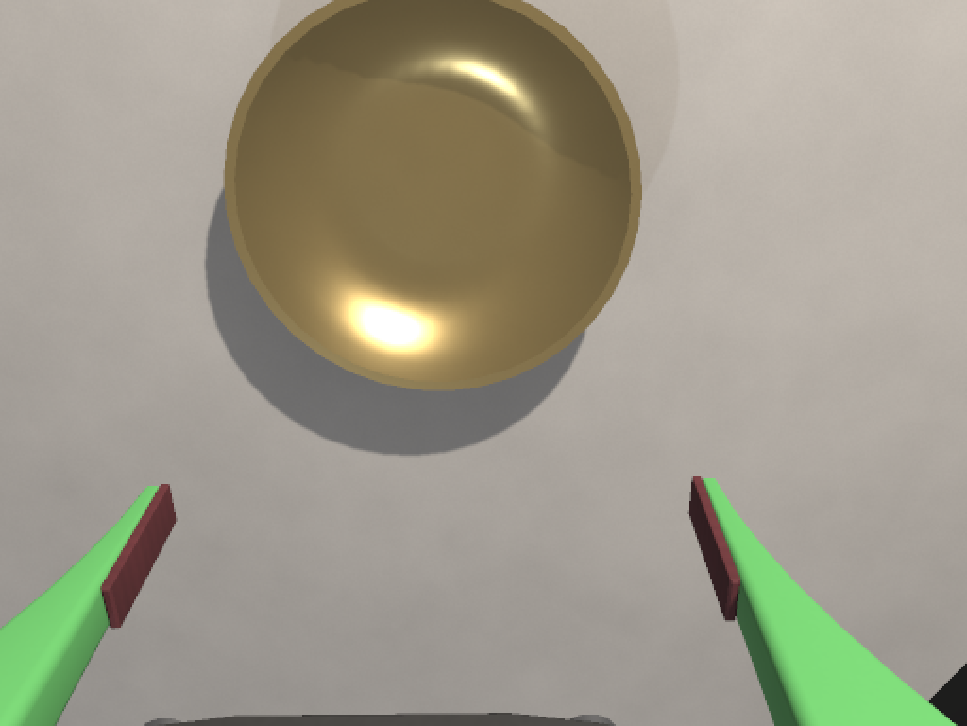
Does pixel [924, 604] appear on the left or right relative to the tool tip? Right, no doubt.
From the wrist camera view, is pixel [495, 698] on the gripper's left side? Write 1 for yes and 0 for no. 0
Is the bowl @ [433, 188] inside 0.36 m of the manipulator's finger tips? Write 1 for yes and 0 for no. 1
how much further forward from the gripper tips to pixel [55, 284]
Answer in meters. About 0.158 m.
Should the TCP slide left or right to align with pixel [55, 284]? That's left.
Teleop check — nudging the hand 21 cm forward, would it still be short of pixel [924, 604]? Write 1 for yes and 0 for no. 0
